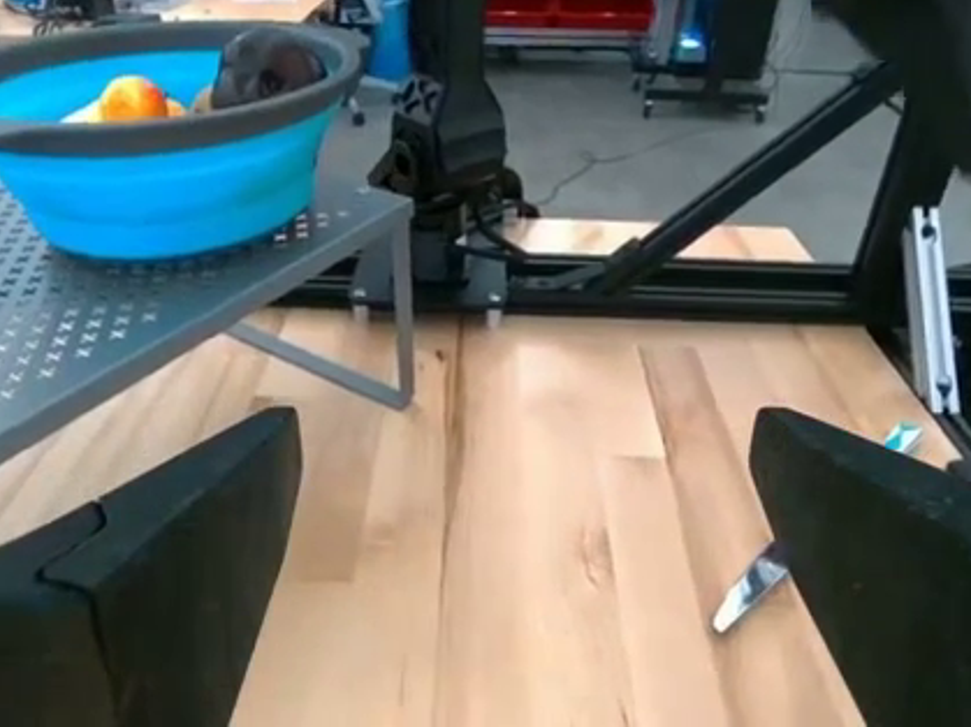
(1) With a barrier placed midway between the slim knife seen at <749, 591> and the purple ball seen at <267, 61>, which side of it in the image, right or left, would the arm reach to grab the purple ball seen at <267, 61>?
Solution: left
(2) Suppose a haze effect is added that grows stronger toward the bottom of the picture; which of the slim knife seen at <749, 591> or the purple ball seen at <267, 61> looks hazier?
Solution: the slim knife
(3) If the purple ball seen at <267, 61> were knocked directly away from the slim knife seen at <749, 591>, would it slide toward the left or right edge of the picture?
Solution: left
